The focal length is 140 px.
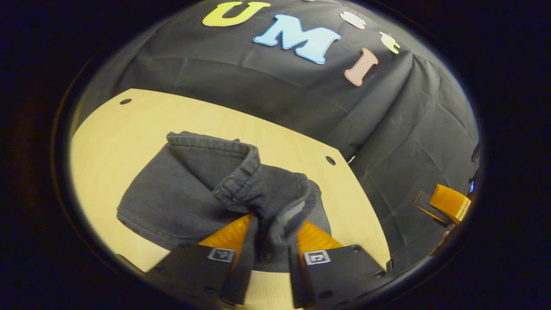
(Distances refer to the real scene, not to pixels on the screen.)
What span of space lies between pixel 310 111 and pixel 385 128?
501 mm

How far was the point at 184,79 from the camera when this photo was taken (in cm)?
52.1

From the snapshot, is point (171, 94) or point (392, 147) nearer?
point (171, 94)

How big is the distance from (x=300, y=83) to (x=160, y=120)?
643 millimetres

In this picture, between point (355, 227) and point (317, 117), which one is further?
point (317, 117)

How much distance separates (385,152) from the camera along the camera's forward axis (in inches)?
23.71

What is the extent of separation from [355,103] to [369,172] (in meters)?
0.48

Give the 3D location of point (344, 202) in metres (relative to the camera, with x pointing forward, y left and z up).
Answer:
(0.412, -0.243, -0.178)

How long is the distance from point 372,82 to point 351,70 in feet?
0.59

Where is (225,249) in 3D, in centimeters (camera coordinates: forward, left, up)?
(7.2, 3.5, -7.5)

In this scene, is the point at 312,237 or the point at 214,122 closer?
the point at 312,237

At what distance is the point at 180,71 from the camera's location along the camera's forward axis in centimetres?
48.7

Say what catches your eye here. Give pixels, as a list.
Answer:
- wooden table (120, 128)
- dark jeans (202, 189)

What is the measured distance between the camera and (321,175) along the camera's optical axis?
47.5 cm

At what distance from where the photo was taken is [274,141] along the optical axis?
51.4 cm

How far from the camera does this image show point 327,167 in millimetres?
541

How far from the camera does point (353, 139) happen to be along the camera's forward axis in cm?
81.5

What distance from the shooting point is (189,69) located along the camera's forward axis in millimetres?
492
